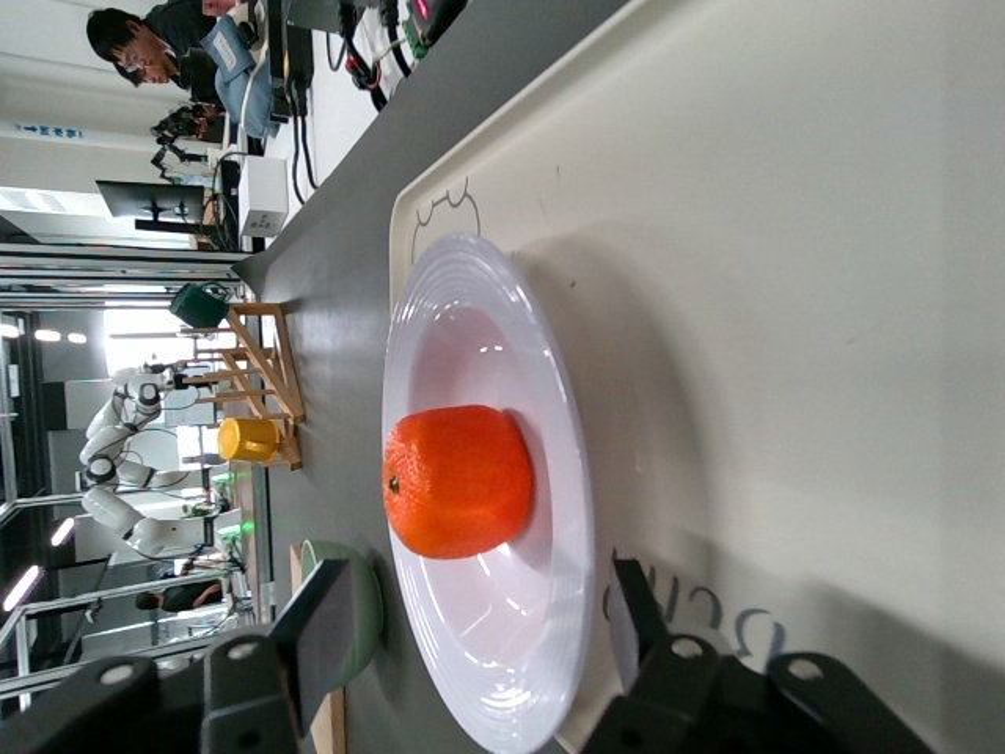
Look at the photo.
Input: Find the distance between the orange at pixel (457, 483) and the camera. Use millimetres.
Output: It's roughly 247mm from the lens.
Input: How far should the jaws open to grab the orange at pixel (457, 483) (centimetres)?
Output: 6.5cm or so.
